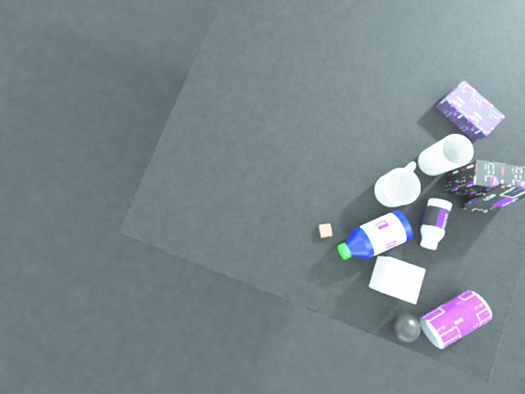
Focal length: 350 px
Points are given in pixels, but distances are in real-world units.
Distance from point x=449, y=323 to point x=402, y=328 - 3.6 inches
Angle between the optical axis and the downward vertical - 8°
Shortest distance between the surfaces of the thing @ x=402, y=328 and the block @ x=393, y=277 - 1.0 inches
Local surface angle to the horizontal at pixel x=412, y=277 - 0°
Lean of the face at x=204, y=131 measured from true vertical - 90°
